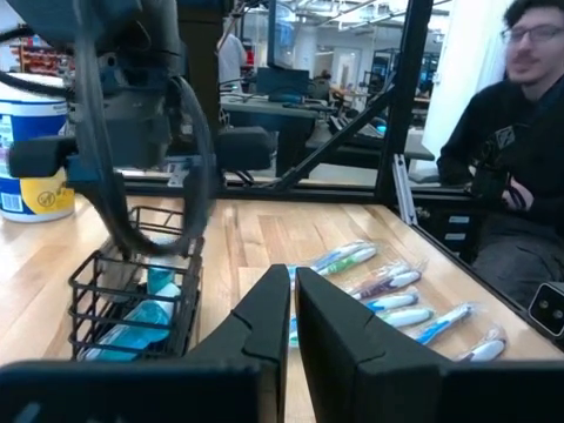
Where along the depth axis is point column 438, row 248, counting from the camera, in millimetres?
Depth: 645mm.
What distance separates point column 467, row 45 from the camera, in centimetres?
Around 339.9cm.
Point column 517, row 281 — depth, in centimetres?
Estimated at 93.9cm.
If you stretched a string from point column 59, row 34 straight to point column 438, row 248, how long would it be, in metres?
Somewhere around 0.612m.
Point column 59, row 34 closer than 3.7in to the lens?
no
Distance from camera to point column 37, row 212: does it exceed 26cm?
yes
